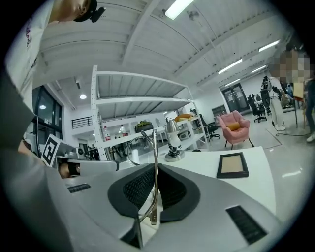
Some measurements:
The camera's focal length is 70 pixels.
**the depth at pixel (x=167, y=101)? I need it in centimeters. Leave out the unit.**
113.8

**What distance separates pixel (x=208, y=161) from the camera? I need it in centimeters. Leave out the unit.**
30.8

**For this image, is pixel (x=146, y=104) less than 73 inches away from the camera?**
yes

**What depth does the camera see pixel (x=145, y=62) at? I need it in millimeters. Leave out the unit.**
1696

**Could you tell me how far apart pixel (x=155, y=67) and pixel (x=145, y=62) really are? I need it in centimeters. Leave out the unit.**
39.5

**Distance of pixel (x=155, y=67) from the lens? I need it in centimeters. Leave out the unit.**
197.7

